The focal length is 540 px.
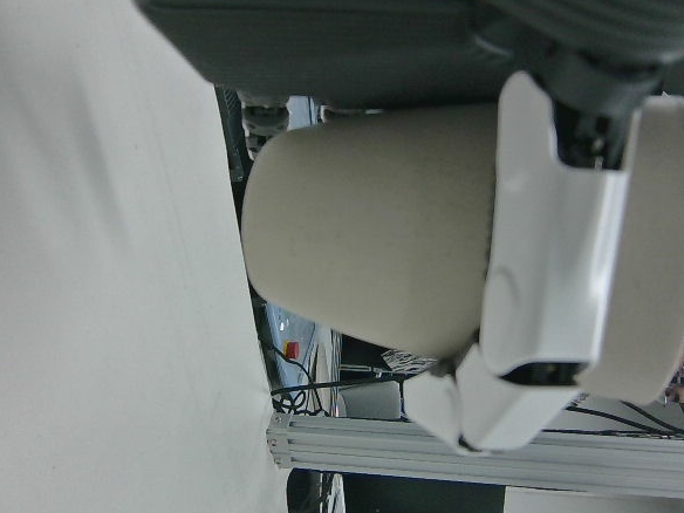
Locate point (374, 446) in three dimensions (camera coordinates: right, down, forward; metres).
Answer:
(0.038, 0.227, 0.649)

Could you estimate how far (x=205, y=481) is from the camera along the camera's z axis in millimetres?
488

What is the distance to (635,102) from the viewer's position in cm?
6.7

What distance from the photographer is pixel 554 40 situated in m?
0.07

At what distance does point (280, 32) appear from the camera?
0.252 feet

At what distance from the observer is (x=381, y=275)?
10.8 cm

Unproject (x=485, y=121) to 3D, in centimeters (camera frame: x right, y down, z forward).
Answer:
(2.8, -2.6, 10.3)

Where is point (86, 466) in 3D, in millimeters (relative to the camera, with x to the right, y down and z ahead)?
(-149, 122, 320)

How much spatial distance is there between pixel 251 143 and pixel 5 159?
0.486 feet

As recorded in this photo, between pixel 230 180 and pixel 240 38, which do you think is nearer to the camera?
pixel 240 38

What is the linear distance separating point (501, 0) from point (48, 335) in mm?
292

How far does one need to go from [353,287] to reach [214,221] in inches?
15.68

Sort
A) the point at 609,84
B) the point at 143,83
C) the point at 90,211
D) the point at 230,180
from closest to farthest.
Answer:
the point at 609,84 → the point at 90,211 → the point at 143,83 → the point at 230,180

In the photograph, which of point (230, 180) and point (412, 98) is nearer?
point (412, 98)

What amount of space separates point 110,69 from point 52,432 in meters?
0.21

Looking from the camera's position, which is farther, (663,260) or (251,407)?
(251,407)

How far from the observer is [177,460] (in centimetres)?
43.3

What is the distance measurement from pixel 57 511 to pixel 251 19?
314 millimetres

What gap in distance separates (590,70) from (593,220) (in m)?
0.02

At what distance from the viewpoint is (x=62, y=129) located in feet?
0.96

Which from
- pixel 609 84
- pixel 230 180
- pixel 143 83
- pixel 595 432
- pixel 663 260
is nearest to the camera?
pixel 609 84

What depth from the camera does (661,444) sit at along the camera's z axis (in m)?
0.58

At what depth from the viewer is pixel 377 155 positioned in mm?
110
